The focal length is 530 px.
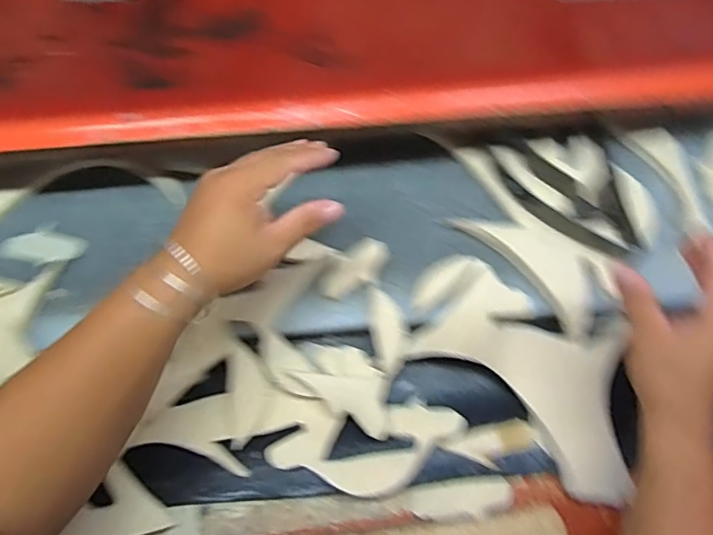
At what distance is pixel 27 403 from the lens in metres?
0.329

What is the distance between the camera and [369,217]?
54.5cm

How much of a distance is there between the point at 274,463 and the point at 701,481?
31.8 cm

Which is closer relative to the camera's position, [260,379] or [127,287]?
[127,287]

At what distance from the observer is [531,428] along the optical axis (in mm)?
478

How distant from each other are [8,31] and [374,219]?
0.333m

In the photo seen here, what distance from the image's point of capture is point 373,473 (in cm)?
45.3

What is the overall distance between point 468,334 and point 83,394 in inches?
12.43

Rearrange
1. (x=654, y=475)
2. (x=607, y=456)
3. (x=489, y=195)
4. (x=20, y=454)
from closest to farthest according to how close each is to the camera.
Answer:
(x=20, y=454) < (x=654, y=475) < (x=607, y=456) < (x=489, y=195)

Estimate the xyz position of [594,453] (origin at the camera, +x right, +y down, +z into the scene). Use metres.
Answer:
(0.205, 0.160, 0.458)

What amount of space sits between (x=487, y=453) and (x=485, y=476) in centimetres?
1.9

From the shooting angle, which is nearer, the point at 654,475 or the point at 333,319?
the point at 654,475

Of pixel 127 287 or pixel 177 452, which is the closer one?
pixel 127 287

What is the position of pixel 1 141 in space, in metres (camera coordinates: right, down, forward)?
(-0.293, -0.104, 0.437)

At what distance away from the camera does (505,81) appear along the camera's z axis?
0.470 meters

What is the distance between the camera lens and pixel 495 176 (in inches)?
20.46

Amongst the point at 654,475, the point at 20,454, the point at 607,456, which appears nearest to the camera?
the point at 20,454

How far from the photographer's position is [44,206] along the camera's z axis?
1.734 feet

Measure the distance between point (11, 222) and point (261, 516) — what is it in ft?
1.212

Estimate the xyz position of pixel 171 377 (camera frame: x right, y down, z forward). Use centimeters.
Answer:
(-16.9, 10.0, 48.6)

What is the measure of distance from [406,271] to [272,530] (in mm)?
270

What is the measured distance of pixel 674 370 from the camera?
36.6 centimetres

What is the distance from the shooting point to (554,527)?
0.436 m
